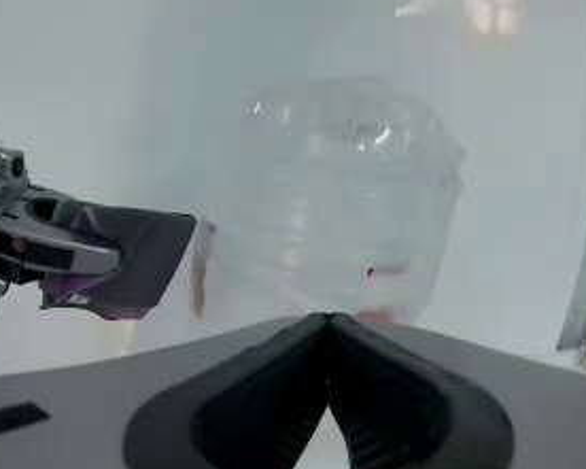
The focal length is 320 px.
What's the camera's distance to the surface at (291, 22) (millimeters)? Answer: 589 mm
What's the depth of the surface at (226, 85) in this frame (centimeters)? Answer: 61.6 cm
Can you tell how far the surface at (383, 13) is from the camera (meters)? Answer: 0.589 m
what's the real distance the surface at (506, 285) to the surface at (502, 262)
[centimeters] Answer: 7.0 cm
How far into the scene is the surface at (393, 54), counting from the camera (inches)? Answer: 24.1 in
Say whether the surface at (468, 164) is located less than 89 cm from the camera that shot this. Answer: yep
